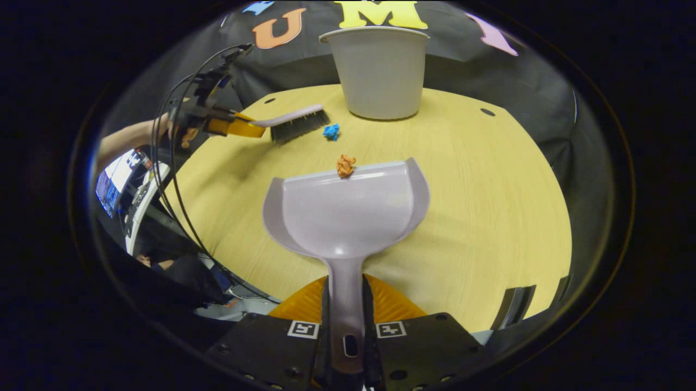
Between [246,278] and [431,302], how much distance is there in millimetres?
222

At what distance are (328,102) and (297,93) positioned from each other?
0.263m

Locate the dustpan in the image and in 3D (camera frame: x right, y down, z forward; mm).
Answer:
(346, 209), at (-4, 12, 212)

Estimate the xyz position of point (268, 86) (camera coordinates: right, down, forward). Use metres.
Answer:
(-0.457, -0.733, 0.692)

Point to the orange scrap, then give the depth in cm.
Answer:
(346, 165), 22.5 cm

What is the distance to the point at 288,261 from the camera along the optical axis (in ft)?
0.606

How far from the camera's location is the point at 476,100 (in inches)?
15.95

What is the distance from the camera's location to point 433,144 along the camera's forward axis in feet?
0.883

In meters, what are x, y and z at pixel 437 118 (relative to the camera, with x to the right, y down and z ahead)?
(0.207, -0.218, 0.322)

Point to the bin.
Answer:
[379,73]

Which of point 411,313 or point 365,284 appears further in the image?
point 365,284

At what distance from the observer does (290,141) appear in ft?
1.089

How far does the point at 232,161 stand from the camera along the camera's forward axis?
1.101 feet

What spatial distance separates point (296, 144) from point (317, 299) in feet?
1.024

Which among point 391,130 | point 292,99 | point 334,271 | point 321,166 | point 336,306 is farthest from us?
point 292,99

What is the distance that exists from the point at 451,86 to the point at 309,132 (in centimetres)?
61.9

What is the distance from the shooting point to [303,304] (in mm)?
91

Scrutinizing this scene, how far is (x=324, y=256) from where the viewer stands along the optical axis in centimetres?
17.6

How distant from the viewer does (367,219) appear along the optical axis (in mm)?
201

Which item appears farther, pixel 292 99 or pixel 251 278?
pixel 292 99
